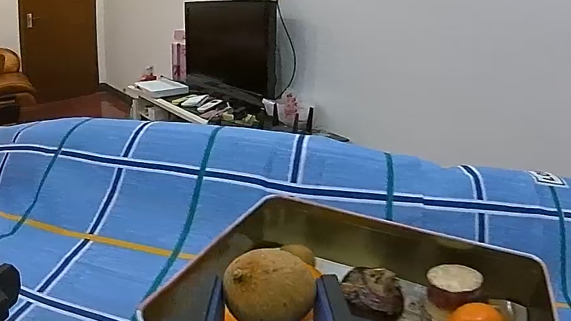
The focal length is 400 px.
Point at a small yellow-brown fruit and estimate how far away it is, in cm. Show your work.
Location: (269, 289)
Edges: (224, 290), (314, 290)
Apparent size = 314 - 224 = 90 px
Physical size: about 2.6 cm
Distance = focal length * physical size / apparent size = 400 * 2.6 / 90 = 11.6 cm
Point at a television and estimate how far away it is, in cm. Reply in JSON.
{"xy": [229, 37], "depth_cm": 189.2}
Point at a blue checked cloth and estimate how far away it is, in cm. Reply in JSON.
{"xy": [116, 200], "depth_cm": 33.7}
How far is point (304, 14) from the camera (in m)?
1.674
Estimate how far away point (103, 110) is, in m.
3.679
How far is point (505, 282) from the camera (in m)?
0.233
